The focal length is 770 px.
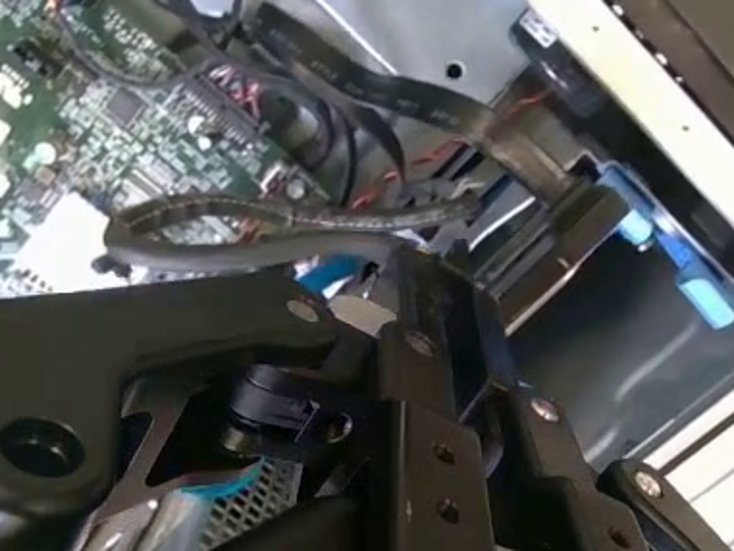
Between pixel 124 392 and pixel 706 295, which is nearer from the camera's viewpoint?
pixel 124 392

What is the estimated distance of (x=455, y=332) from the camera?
0.148m

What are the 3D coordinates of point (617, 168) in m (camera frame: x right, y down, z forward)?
(0.059, -0.025, 0.177)

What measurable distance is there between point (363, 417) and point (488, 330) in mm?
46

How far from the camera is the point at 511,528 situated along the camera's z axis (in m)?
0.106

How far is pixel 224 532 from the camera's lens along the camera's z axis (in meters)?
0.254

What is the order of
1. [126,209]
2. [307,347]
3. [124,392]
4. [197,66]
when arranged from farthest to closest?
[126,209], [197,66], [307,347], [124,392]

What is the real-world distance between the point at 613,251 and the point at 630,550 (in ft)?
0.696

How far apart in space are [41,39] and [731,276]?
267mm

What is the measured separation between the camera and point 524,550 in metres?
0.100

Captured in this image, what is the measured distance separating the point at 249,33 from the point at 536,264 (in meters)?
0.166

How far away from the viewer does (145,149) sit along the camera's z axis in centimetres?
32.2

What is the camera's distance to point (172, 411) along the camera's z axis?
0.097m

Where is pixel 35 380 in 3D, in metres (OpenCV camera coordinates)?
(-0.033, 0.011, 0.077)

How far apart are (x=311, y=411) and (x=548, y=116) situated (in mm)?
128

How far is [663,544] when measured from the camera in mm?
104

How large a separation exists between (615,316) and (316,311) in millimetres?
169

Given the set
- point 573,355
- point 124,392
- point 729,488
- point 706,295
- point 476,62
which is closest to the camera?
point 124,392

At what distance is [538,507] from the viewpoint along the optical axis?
0.101 metres

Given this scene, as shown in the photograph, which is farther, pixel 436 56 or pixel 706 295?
pixel 436 56

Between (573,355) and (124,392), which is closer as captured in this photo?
(124,392)

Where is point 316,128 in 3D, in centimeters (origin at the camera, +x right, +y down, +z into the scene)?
(-2.0, -5.9, 31.8)

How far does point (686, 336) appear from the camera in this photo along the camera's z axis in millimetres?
215
